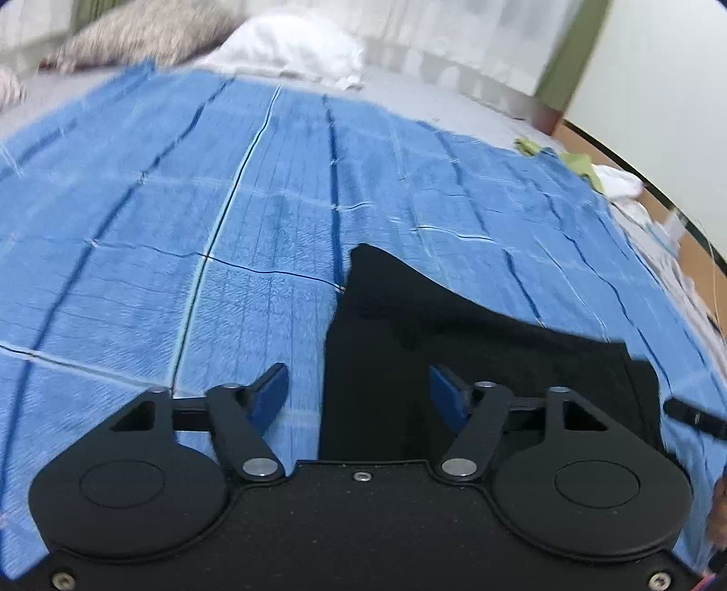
Operator: Estimate how far from the lens point (334, 288) is.
Robot: Approx. 25.7 cm.
Operator: How far is the blue striped blanket at (182, 203) from me, looking through this camera?
Robot: Approx. 27.6 cm.
